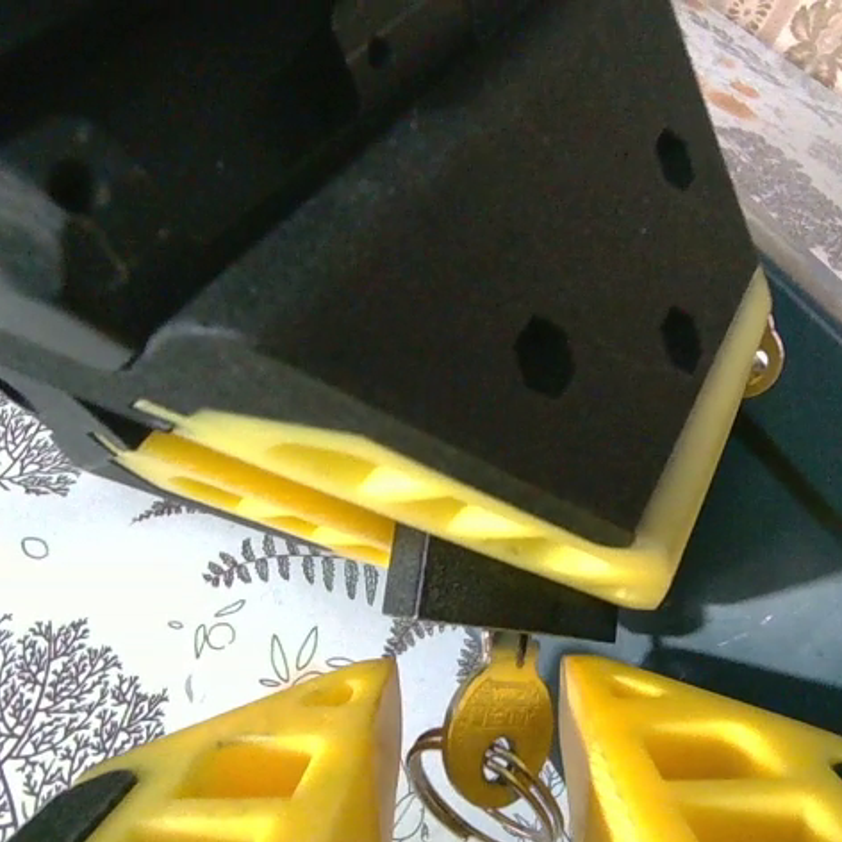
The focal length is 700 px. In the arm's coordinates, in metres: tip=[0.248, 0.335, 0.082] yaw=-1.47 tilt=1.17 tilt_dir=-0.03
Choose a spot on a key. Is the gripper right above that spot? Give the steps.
Key: at (495, 710)
Spot straight below the gripper: (481, 692)
Offset right in the picture: about 0.001 m
Offset up in the picture: about -0.004 m
Picture right, in the arm's axes = (cos(yaw), sin(yaw)) = (cos(-1.47), sin(-1.47)) = (0.101, -0.995)
Picture up, in the arm's axes = (-sin(yaw), cos(yaw)) = (0.995, 0.101)
Move = offset right * picture right + offset up * picture up = 0.001 * (0.101, -0.995) + (-0.004) * (0.995, 0.101) = (-0.004, -0.001) m
Target = tip + move = (0.248, 0.335) + (-0.004, -0.001) = (0.244, 0.334) m
Distance to move = sqrt((-0.004)^2 + (-0.001)^2) = 0.004 m
Lined up (within 0.02 m)? 0.004 < 0.02, so yes
